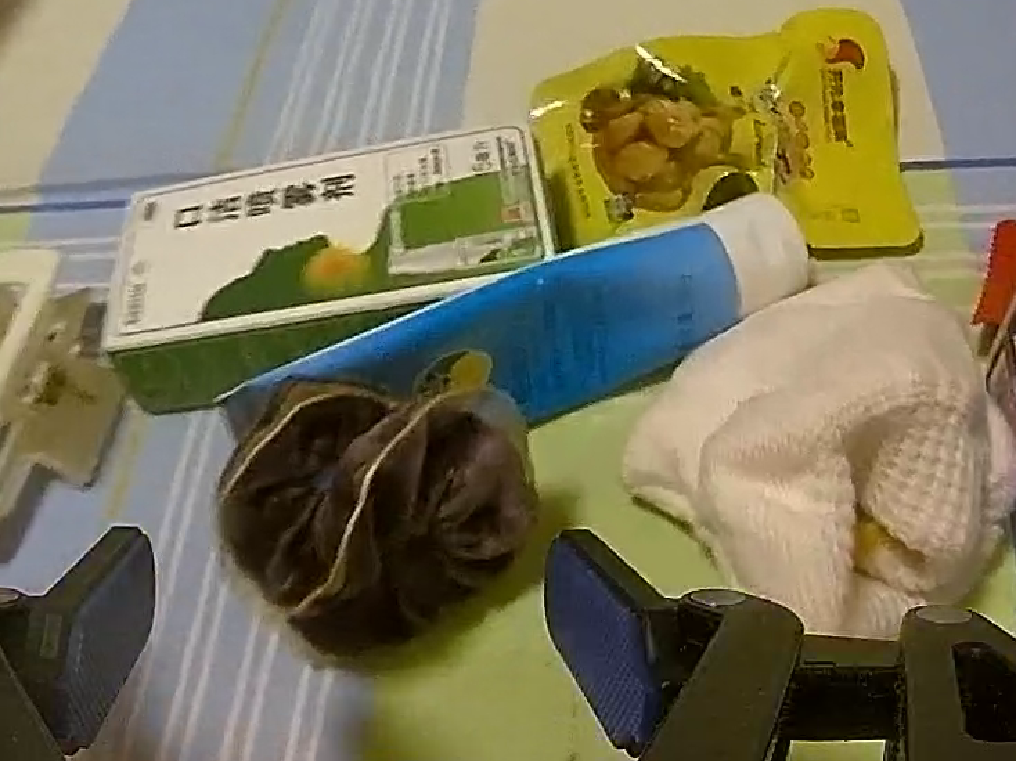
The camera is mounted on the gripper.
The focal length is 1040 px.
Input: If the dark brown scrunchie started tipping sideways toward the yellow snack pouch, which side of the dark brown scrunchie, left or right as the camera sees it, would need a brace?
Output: right
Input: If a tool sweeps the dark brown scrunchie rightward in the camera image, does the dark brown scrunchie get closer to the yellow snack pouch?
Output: yes
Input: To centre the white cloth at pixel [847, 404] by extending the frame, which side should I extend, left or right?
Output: right
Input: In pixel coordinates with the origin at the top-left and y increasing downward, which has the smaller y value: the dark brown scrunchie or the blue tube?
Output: the blue tube
